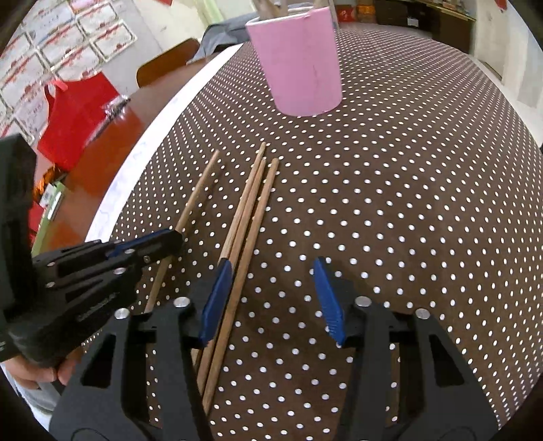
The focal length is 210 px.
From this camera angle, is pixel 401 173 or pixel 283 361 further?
pixel 401 173

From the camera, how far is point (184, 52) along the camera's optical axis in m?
0.63

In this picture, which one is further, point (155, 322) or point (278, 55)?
point (278, 55)

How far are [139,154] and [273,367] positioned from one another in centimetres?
32.4

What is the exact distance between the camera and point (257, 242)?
14.5 cm

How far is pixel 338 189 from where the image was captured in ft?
0.48

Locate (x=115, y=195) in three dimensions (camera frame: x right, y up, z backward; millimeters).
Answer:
(-224, 20, -240)

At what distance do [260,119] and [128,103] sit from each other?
0.68m

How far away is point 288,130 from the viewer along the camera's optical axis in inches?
7.65

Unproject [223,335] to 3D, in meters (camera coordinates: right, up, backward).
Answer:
(-0.031, -0.080, -0.114)

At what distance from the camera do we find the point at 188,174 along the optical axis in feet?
0.67

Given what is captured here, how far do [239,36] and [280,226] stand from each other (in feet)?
2.27

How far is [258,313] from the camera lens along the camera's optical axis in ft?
0.39

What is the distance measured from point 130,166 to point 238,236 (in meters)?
0.24

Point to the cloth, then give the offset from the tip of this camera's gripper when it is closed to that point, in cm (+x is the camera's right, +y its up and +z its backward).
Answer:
(407, 221), offset (9.0, 2.9, 0.9)

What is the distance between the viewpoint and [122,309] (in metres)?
0.06

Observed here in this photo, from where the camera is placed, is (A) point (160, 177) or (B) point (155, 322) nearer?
(B) point (155, 322)

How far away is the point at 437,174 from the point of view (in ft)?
0.42

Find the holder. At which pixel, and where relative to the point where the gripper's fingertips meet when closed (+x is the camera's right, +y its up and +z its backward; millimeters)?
(299,64), offset (22, 162, -20)
